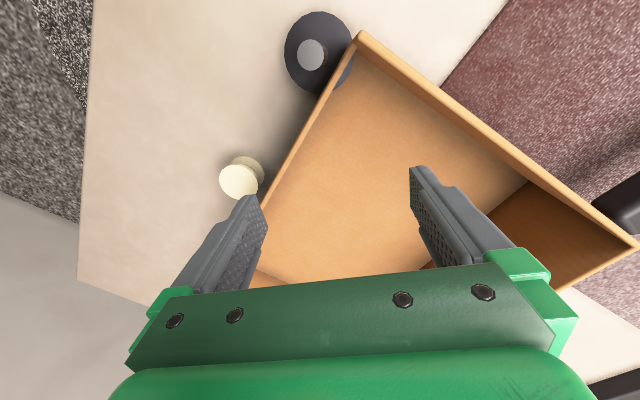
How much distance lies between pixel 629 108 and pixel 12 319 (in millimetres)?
2151

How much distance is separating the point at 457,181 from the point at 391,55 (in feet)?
1.066

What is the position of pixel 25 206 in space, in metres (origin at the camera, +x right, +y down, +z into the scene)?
(-1.809, 0.040, 1.469)

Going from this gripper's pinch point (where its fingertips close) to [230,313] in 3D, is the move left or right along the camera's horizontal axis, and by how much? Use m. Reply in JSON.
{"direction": "left", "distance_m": 0.032}

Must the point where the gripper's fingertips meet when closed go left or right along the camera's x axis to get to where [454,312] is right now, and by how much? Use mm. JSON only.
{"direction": "right", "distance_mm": 21}

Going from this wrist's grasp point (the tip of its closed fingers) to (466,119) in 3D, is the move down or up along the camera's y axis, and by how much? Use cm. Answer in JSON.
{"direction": "up", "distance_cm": 7.3}

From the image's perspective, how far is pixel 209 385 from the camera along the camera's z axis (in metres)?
0.049

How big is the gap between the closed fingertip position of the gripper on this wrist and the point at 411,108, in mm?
305

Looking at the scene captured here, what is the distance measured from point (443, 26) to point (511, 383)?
0.424 m

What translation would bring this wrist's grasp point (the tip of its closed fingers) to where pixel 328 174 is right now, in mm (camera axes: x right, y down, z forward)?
(8, -48, 298)

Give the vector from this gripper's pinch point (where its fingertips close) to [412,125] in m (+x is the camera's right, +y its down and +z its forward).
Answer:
(0.145, -0.123, 0.242)

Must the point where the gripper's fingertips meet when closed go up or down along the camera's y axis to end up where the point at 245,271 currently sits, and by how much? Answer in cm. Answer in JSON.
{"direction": "down", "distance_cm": 3.7}

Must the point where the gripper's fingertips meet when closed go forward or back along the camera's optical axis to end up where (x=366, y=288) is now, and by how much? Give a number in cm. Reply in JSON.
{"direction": "back", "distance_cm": 9.1}

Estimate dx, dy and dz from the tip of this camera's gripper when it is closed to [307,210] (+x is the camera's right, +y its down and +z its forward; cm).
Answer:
(-3.4, 2.2, 34.4)

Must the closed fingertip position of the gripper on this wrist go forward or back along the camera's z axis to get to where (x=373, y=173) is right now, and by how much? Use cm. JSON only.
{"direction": "forward", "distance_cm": 29.1}

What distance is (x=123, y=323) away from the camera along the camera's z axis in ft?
4.291

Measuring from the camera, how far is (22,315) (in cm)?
113.4

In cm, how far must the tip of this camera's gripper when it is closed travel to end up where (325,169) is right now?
29.9

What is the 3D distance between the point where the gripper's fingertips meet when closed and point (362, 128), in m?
0.285

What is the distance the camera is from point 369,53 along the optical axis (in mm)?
233
